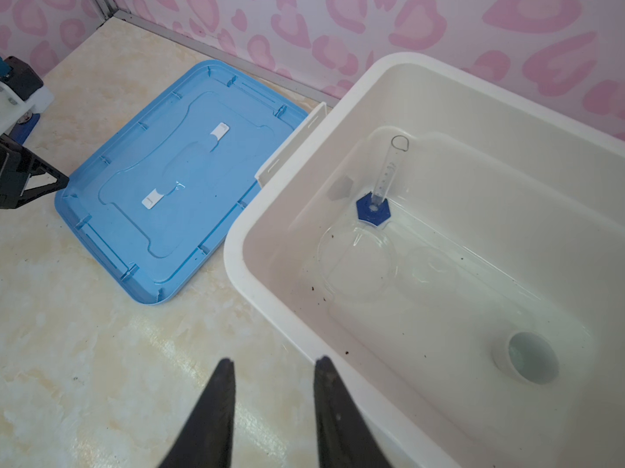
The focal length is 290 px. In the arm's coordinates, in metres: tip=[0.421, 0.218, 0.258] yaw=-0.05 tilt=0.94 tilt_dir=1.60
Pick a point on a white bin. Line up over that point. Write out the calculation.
White bin: pixel (550, 216)
Going straight down, the gripper lands at: (293, 369)
Error right in the image ≈ 0.227 m
Error up in the image ≈ 0.107 m
Image right, in the arm's axes = (cos(yaw), sin(yaw)) = (cos(-0.05), sin(-0.05)) = (0.999, -0.050)
Image up, in the arm's axes = (-sin(yaw), cos(yaw)) = (0.050, 0.999)
Move = error right × image right + error up × image up = 0.227 × (0.999, -0.050) + 0.107 × (0.050, 0.999) = (0.232, 0.096) m
Goal = tip + move = (0.421, 0.218) + (0.232, 0.096) = (0.653, 0.314) m
Length of the move = √(0.232² + 0.096²) = 0.251 m
Lined up to begin with (within 0.02 m)? 0.251 ≥ 0.02, so no
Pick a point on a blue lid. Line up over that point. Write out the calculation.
Blue lid: pixel (150, 204)
Going straight down, the gripper lands at: (293, 369)
Error right in the image ≈ -0.192 m
Error up in the image ≈ 0.194 m
Image right, in the arm's axes = (cos(yaw), sin(yaw)) = (cos(-0.05), sin(-0.05)) = (0.999, -0.050)
Image up, in the arm's axes = (-sin(yaw), cos(yaw)) = (0.050, 0.999)
Move = error right × image right + error up × image up = -0.192 × (0.999, -0.050) + 0.194 × (0.050, 0.999) = (-0.182, 0.203) m
Goal = tip + move = (0.421, 0.218) + (-0.182, 0.203) = (0.239, 0.421) m
Length of the move = √((-0.182)² + 0.203²) = 0.273 m
Lined up to begin with (within 0.02 m)? 0.273 ≥ 0.02, so no
